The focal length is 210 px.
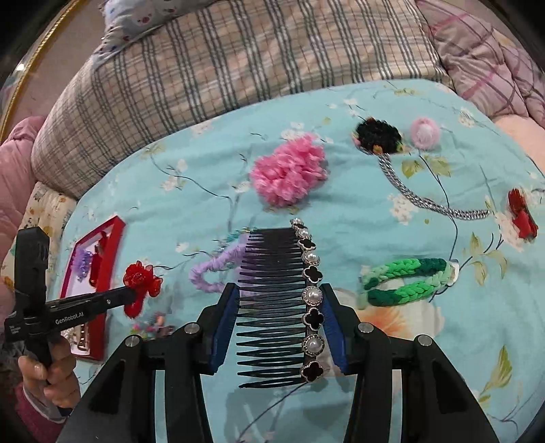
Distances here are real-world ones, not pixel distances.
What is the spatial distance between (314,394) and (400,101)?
1.417 ft

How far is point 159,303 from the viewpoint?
0.24 meters

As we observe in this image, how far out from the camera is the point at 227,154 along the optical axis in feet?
1.09

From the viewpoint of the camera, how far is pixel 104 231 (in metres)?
0.35

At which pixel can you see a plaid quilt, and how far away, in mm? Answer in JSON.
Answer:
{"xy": [238, 61], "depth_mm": 348}

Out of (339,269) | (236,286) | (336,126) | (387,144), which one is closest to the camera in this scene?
(236,286)

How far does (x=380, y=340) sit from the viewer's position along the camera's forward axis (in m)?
0.07

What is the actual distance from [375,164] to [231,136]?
10.41 inches

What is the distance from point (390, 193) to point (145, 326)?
33.9cm

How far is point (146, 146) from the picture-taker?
42.6 cm

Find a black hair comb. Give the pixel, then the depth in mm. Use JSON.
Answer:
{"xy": [272, 299], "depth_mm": 113}

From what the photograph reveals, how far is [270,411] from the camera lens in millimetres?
107

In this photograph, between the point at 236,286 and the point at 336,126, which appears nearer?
the point at 236,286

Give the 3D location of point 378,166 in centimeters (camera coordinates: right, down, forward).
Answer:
(12.3, -8.1, 22.3)

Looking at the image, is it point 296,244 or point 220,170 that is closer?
point 296,244

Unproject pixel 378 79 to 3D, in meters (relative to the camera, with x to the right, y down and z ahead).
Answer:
(0.246, -0.371, 0.360)

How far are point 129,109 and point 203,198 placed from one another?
1.150 feet

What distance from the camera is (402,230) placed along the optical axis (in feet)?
0.56

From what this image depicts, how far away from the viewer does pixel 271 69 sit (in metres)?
0.36
